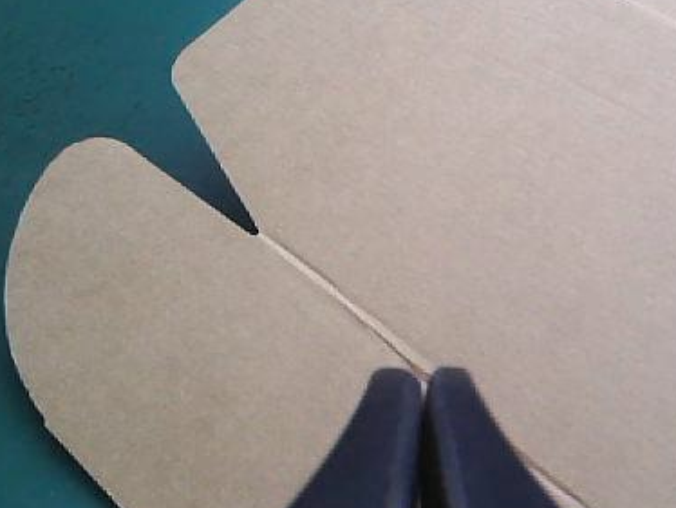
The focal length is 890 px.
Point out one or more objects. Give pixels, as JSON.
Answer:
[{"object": "lid", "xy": [555, 167]}]

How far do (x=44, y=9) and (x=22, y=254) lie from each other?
0.669 feet

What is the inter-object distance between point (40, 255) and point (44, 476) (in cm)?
9.7

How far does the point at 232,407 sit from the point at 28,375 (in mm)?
79

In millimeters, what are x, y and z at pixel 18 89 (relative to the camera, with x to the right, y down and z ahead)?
(-163, -85, 472)

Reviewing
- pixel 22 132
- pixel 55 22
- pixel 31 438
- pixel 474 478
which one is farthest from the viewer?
pixel 55 22

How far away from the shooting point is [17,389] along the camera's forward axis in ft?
1.136

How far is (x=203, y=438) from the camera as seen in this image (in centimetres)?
32.3

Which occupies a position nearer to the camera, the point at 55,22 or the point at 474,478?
the point at 474,478

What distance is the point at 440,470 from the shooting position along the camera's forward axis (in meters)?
0.094

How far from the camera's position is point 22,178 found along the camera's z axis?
1.400 ft

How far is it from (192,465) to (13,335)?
0.305 ft

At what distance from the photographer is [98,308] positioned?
1.180 ft

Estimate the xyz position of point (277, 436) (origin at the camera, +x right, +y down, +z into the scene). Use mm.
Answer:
(-21, 64, 321)

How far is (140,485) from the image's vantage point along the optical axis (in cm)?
31.7

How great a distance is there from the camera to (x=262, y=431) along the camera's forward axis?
32.2 centimetres

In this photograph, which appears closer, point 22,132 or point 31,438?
point 31,438

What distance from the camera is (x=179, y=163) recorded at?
1.433ft
